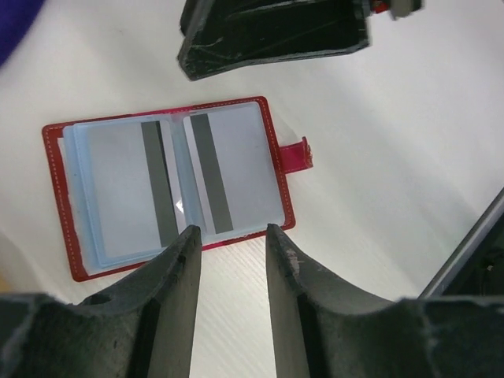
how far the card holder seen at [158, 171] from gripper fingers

3.9 inches

